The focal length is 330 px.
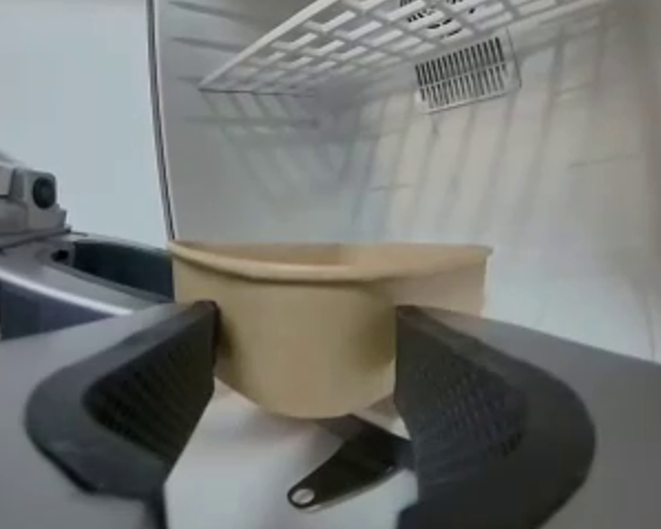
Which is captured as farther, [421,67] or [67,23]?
[67,23]

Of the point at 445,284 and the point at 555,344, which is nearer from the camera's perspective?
the point at 555,344

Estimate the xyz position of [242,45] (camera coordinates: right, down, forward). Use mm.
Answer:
(-94, -223, 288)

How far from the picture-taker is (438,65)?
0.901 feet

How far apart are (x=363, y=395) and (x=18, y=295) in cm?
12.7

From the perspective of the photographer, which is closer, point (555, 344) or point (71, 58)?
point (555, 344)

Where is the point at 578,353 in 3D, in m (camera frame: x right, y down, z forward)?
(0.061, 0.026, 0.078)

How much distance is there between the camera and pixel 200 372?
11.6 centimetres

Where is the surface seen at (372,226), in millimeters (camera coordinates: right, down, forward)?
(49, -42, 391)

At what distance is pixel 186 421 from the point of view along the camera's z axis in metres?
0.110

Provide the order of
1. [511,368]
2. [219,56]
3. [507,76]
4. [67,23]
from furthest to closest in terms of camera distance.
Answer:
[67,23]
[219,56]
[507,76]
[511,368]

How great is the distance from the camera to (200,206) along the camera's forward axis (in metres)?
0.289

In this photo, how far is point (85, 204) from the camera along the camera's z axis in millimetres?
607

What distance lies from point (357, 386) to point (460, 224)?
0.779 feet

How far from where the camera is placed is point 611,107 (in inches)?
7.69

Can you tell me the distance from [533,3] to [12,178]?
351 millimetres

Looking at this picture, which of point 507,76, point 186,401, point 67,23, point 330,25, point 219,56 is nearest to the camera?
point 186,401

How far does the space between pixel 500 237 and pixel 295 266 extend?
0.822 feet

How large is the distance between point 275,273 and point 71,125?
2.395 ft

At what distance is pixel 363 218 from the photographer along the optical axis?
39.6 cm

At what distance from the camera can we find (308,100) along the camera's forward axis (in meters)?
0.360

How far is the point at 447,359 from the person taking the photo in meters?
0.094

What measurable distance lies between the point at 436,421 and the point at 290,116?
329 millimetres
